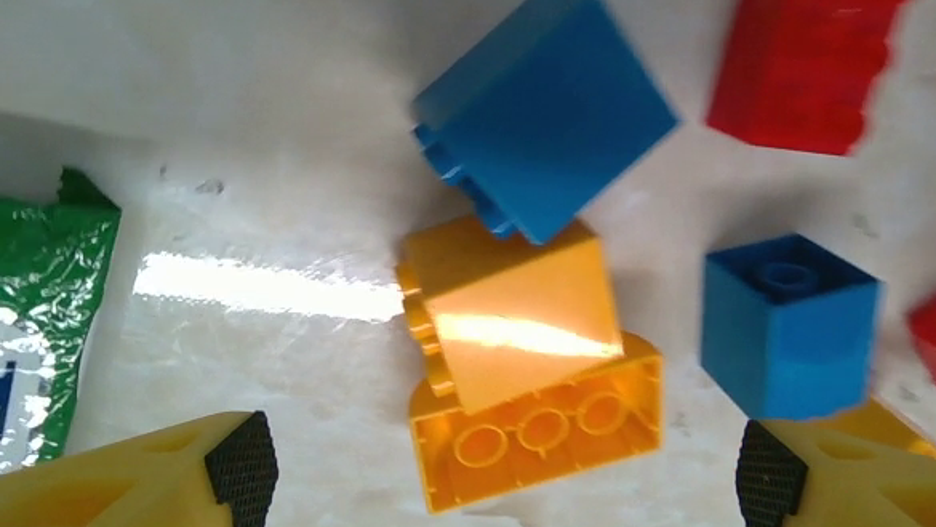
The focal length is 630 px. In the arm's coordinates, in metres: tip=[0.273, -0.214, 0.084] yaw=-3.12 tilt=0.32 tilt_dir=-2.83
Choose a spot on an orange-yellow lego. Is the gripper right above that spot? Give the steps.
Orange-yellow lego: at (599, 418)
Spot straight below the gripper: (451, 323)
Gap right in the picture ≈ 0.041 m
Gap up in the picture ≈ -0.042 m
Picture right, in the arm's axes = (cos(yaw), sin(yaw)) = (cos(-3.12), sin(-3.12)) = (-1.000, -0.022)
Picture up, in the arm's axes = (-sin(yaw), cos(yaw)) = (0.022, -1.000)
Move = gap right * picture right + gap up * picture up = 0.041 * (-1.000, -0.022) + (-0.042) * (0.022, -1.000) = (-0.042, 0.041) m
Target = tip + move = (0.273, -0.214) + (-0.042, 0.041) = (0.231, -0.173) m
Distance to move = sqrt((-0.042)^2 + 0.041^2) = 0.059 m
Lined up (within 0.02 m)? 0.059 >= 0.02, so no
